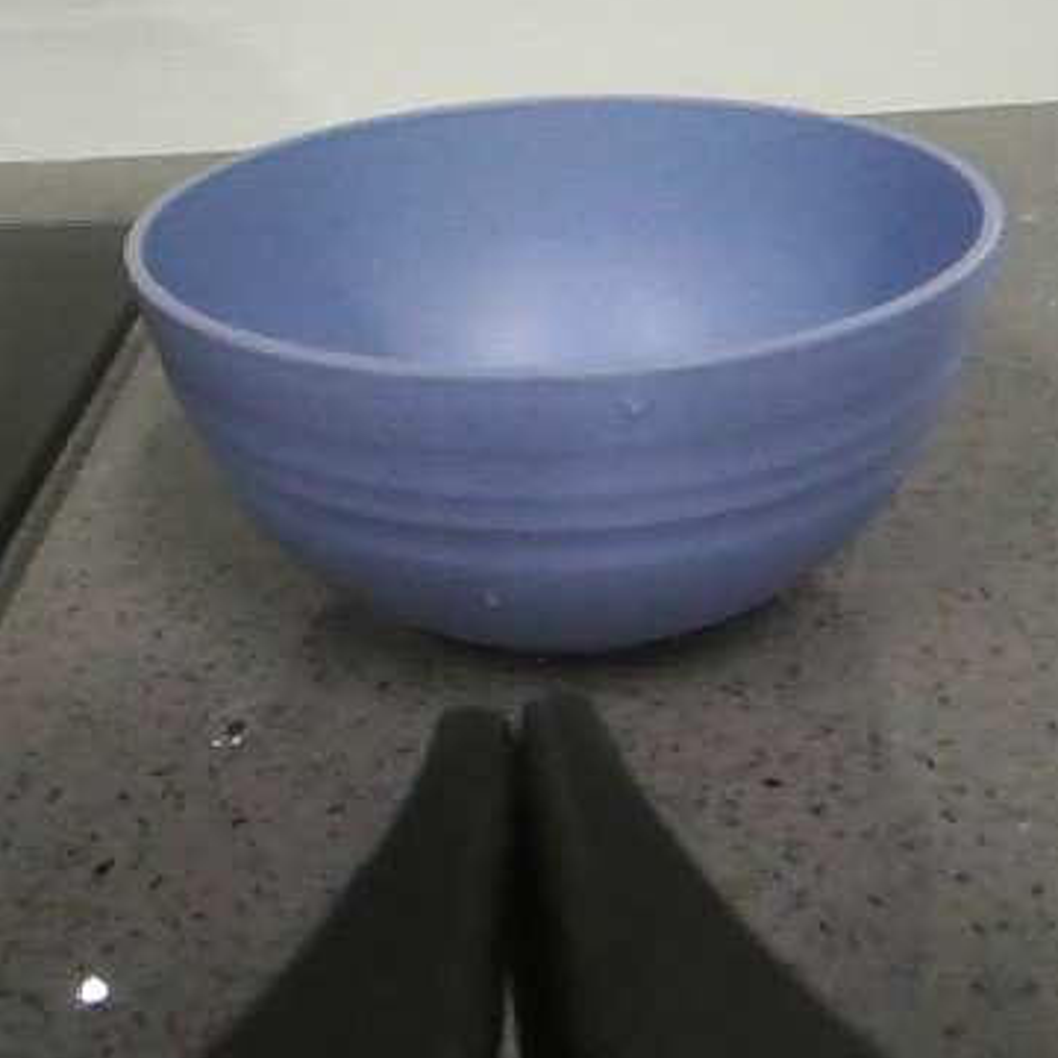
### Tell me the distance from the viewpoint to the blue bowl near x=648, y=409.
A) 11.5 centimeters
B) 19.0 centimeters
B) 19.0 centimeters

### I'm wondering whether the blue bowl near x=648, y=409 is less wide than 23 centimeters.
A) Yes
B) No
A) Yes

